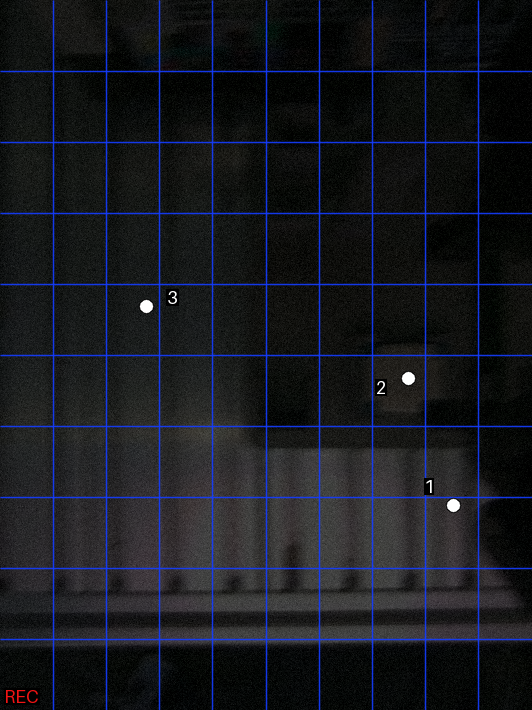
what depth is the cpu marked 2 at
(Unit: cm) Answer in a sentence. The range from the camera to the cpu marked 2 is 27.5 centimeters.
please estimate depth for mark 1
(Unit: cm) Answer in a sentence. The distance from the camera to mark 1 comes out to 29.5 centimeters.
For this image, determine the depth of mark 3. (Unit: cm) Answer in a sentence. From the viewpoint of this photo, mark 3 is 29.9 centimeters away.
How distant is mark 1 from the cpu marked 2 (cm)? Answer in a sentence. The 3D distance between the cpu marked 2 and mark 1 comes to 9.7 centimeters.
